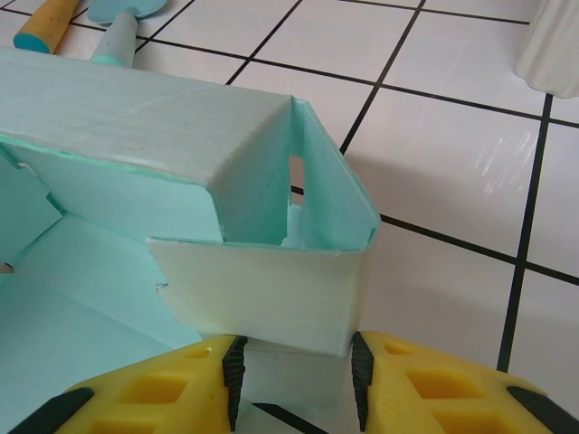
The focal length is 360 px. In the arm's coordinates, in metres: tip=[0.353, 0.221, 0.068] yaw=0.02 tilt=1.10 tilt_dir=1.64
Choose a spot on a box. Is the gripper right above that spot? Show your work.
Box: at (271, 290)
Spot straight below the gripper: (297, 352)
Error right in the picture: about -0.003 m
Error up in the picture: about 0.005 m
Picture right, in the arm's axes = (cos(yaw), sin(yaw)) = (cos(0.02), sin(0.02)) = (1.000, 0.020)
Picture up, in the arm's axes = (-sin(yaw), cos(yaw)) = (-0.020, 1.000)
Move = error right * picture right + error up * picture up = -0.003 * (1.000, 0.020) + 0.005 * (-0.020, 1.000) = (-0.003, 0.005) m
Target = tip + move = (0.353, 0.221) + (-0.003, 0.005) = (0.350, 0.226) m
Length of the move = sqrt((-0.003)^2 + 0.005^2) = 0.006 m
Lined up (within 0.02 m)? 0.006 < 0.02, so yes
